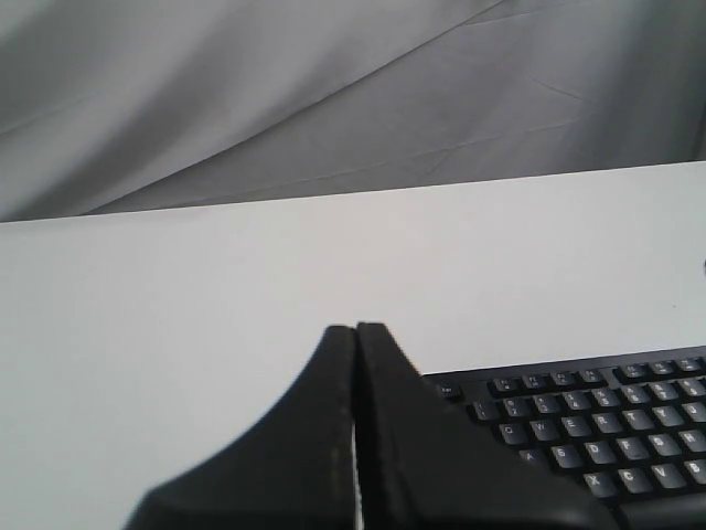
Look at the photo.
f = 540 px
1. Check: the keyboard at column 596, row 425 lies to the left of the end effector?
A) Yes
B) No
B)
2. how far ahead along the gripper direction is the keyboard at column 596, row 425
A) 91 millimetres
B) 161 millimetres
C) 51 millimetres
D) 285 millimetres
B)
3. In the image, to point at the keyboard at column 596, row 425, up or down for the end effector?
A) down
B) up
A)
